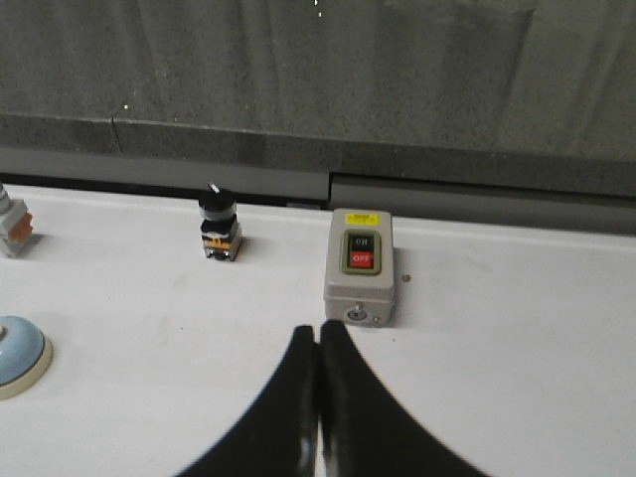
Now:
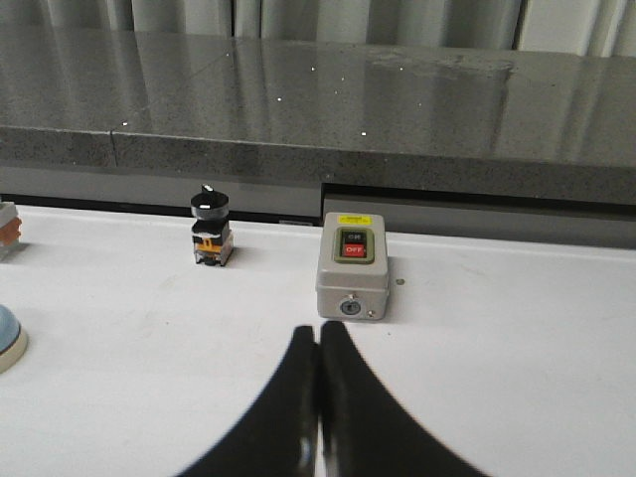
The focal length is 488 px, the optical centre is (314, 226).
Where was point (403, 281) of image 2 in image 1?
[409, 278]
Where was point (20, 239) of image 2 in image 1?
[33, 232]
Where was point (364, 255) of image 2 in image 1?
[371, 266]
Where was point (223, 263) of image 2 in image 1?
[232, 258]
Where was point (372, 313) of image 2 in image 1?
[377, 319]
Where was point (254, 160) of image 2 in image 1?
[260, 149]
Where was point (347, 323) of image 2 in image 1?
[350, 326]
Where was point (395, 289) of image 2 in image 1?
[400, 288]
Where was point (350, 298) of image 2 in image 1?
[357, 308]
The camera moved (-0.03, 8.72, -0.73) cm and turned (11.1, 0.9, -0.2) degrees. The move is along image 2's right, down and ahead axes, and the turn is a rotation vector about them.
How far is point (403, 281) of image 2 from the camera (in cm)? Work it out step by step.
Same point in image 1: (409, 278)
Lens distortion: small
Without the rotation = (409, 278) rotated by (-11.1, -0.9, 0.2) degrees = (404, 377)
Shift in y = 377 - 281 = 96 px
Pixels from centre = 377 - 226 = 151 px
Depth = (focal length · move down - pixels from centre · move ahead) / shift = (488 · 8.72 - 151 · (-0.73)) / 96 = (4255.36 - (-110.23)) / 96 = 4365.59 / 96 = 45.5 cm
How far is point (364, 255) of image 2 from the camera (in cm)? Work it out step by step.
Same point in image 1: (371, 266)
Lens distortion: small
Without the rotation = (371, 266) rotated by (-11.1, -0.9, 0.2) degrees = (365, 364)
Shift in y = 364 - 255 = 109 px
Pixels from centre = 364 - 226 = 138 px
Depth = (focal length · move down - pixels from centre · move ahead) / shift = (488 · 8.72 - 138 · (-0.73)) / 109 = (4255.36 - (-100.74)) / 109 = 4356.1 / 109 = 40.0 cm
